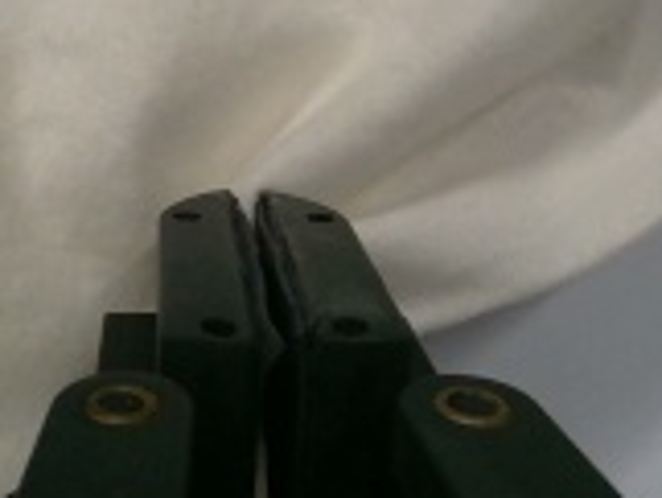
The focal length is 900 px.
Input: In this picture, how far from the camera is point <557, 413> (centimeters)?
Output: 14.2
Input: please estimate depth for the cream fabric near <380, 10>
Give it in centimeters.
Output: 11.2
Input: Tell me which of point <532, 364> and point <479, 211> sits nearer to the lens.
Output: point <479, 211>
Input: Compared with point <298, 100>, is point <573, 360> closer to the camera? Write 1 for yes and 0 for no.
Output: 0
